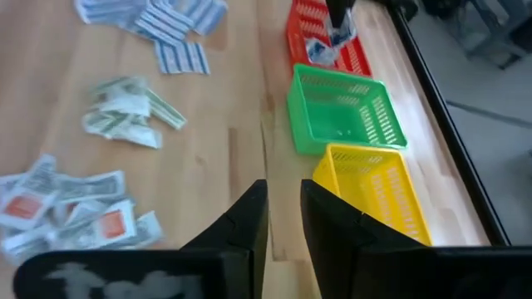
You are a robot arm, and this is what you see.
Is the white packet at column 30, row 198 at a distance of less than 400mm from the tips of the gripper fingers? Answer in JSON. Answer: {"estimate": true}
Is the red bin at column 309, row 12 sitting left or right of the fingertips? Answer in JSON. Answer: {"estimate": "right"}
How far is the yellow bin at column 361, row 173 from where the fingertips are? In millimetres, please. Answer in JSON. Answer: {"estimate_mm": 279}
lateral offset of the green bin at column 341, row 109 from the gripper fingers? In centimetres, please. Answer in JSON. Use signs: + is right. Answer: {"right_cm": 10.8}
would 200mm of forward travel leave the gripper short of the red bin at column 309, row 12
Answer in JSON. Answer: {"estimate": true}
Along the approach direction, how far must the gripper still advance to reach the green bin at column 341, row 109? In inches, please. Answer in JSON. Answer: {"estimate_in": 12.6}
